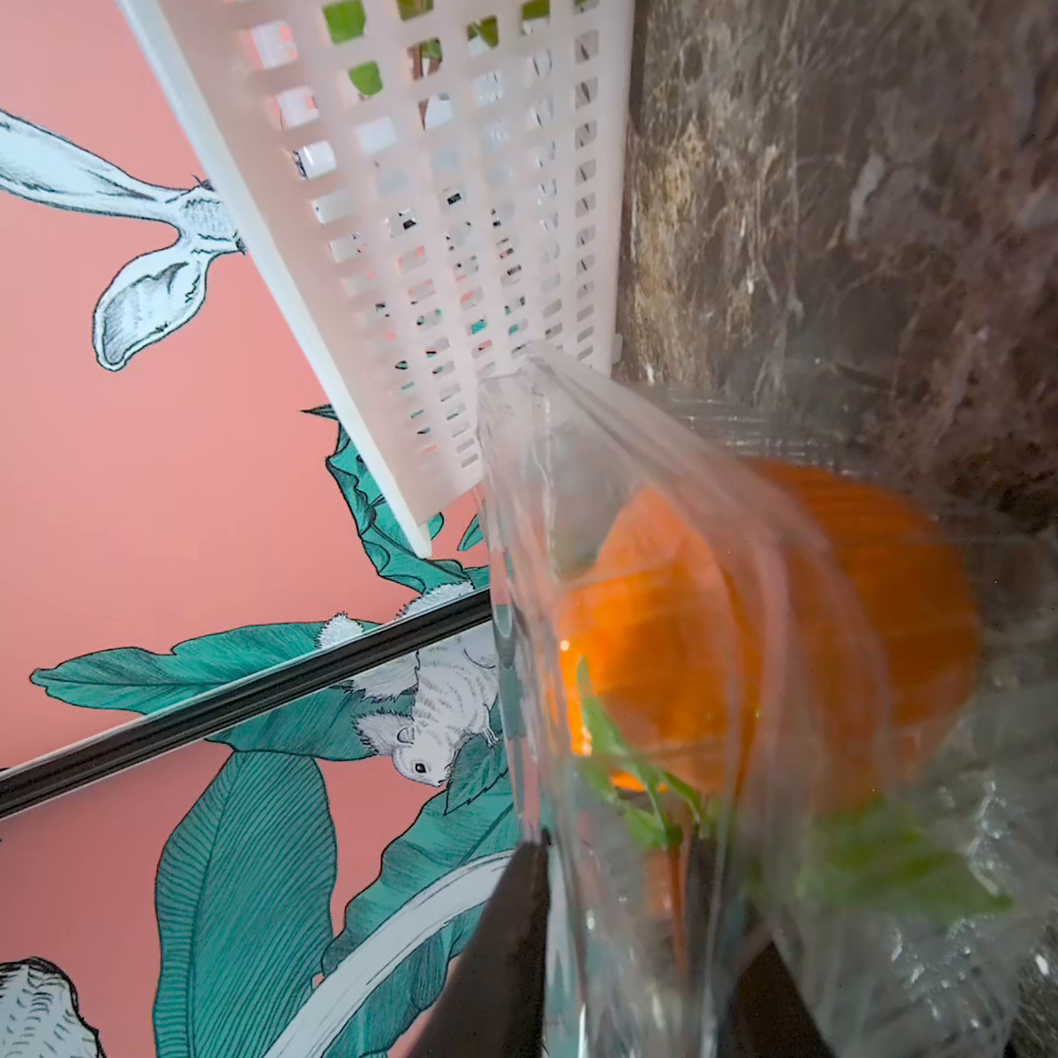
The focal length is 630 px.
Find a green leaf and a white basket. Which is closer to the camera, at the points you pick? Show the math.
Green leaf: pixel (246, 876), depth ≈ 69.7 cm
White basket: pixel (422, 205), depth ≈ 14.7 cm
Comparison: 14.7 < 69.7
Closer to the camera: white basket
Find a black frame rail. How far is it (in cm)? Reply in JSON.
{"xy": [27, 785], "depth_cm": 73.3}
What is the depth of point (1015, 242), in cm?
9.3
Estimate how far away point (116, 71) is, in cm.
33.0
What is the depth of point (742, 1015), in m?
0.063
